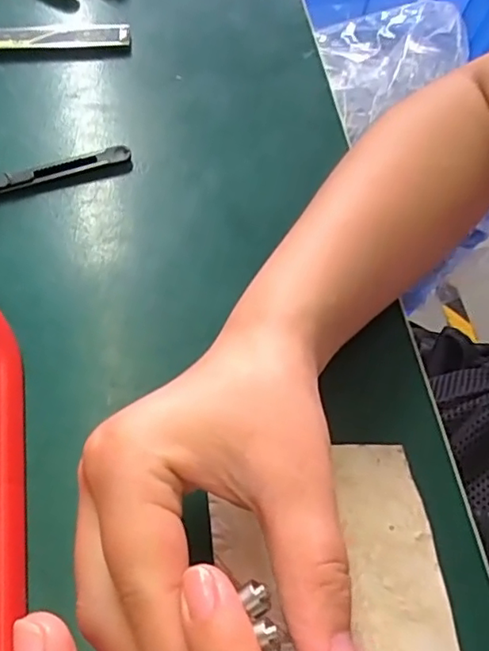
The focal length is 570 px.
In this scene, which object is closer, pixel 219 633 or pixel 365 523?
pixel 219 633

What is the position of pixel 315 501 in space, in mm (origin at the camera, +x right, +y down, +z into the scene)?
(18, 47, 156)

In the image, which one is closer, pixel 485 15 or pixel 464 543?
pixel 464 543

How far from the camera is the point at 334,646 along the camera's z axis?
0.142 meters

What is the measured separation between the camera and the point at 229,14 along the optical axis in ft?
1.206

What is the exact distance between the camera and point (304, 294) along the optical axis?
0.675 ft

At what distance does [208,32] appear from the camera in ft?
1.196

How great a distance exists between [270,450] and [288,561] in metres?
0.029

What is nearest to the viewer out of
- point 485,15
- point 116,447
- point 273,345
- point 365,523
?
point 116,447

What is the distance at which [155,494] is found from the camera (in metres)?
0.151

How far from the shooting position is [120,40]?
0.340 m

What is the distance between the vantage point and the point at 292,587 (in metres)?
0.147

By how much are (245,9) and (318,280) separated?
0.248 metres

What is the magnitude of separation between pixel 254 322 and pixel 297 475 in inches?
2.32

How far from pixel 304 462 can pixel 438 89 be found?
21.3 cm

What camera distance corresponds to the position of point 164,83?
340 mm

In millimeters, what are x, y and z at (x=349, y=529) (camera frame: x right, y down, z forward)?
(41, 84, 243)

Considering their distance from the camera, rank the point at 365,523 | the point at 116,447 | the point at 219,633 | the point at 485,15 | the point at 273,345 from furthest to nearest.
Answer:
the point at 485,15
the point at 365,523
the point at 273,345
the point at 116,447
the point at 219,633

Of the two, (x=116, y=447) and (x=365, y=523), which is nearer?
(x=116, y=447)

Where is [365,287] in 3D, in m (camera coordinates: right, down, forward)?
(0.047, -0.015, 0.243)

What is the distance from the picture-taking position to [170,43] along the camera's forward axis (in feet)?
1.171

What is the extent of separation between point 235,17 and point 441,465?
11.57 inches
